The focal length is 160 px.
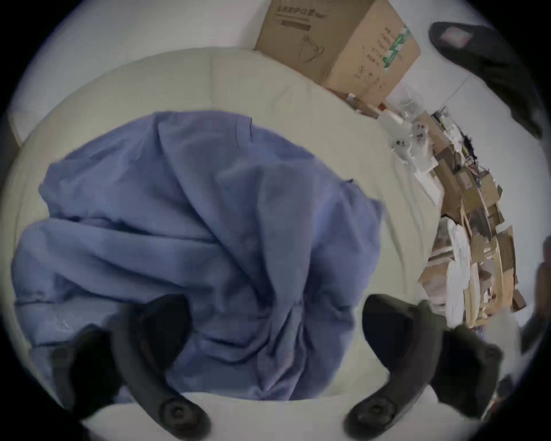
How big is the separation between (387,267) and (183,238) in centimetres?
24.7

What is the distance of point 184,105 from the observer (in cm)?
19.5

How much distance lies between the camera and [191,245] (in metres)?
0.116

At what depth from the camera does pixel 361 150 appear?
29.2 cm

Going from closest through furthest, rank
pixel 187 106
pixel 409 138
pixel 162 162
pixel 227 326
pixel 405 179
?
pixel 227 326 → pixel 162 162 → pixel 187 106 → pixel 405 179 → pixel 409 138

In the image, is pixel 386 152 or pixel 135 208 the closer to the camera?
pixel 135 208

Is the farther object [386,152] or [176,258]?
[386,152]

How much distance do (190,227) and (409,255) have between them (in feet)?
1.045

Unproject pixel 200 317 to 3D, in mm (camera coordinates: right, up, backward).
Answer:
(-59, -75, -106)

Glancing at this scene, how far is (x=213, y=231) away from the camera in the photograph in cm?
12.1

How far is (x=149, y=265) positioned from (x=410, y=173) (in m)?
0.606

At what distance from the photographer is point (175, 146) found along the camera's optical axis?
5.41 inches

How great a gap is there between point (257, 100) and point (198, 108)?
0.112 meters

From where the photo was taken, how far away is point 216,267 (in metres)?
0.114

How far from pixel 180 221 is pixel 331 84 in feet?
2.215

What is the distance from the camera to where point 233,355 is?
9.3 centimetres

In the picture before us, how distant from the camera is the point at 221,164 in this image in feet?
0.475

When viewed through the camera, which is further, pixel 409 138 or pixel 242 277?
pixel 409 138

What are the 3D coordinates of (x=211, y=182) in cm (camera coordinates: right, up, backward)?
(-5.6, 3.3, -13.2)

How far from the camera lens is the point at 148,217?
0.390 feet

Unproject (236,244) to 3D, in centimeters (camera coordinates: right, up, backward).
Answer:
(-3.0, -1.8, -12.0)

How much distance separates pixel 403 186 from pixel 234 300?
41.2 centimetres

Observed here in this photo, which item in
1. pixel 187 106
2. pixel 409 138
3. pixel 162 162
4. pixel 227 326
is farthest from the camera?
pixel 409 138
